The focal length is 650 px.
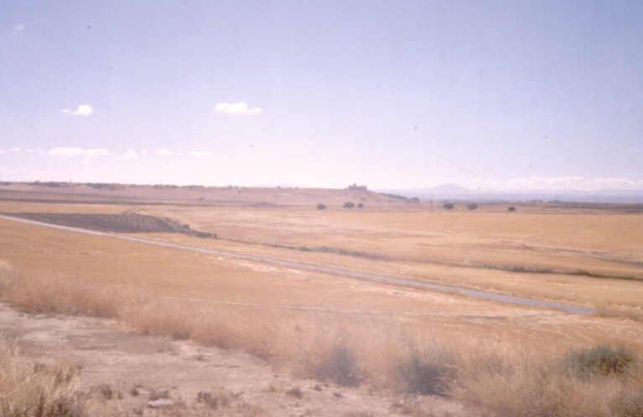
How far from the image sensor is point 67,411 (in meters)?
5.78

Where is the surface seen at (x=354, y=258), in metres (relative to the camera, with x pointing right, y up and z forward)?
(2.75, -4.27, 55.42)

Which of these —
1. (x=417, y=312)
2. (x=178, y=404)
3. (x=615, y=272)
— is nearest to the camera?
(x=178, y=404)

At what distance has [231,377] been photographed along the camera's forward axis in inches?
412

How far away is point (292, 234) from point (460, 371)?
2635 inches

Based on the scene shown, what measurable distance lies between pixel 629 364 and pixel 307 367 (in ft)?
17.0

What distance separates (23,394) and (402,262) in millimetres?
48440

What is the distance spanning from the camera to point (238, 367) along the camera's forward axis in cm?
1121

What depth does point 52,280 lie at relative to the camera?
17.7 metres

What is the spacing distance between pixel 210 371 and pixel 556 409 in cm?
536

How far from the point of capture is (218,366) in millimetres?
11171

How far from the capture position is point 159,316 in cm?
1388

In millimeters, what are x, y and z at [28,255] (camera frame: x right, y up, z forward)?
(-18035, -2894, 39553)

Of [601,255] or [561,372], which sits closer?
[561,372]

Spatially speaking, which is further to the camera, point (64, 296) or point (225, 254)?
point (225, 254)

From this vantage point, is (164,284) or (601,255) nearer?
(164,284)

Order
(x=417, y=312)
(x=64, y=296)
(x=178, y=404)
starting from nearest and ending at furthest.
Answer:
1. (x=178, y=404)
2. (x=64, y=296)
3. (x=417, y=312)

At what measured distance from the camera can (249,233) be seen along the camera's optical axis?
254 feet

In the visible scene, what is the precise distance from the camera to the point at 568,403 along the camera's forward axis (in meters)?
8.48

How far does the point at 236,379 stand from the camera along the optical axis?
10316 millimetres

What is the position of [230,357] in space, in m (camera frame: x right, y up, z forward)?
(-1.67, -2.71, 11.86)

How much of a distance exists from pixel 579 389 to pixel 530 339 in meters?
12.4

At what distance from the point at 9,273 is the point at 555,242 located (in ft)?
197
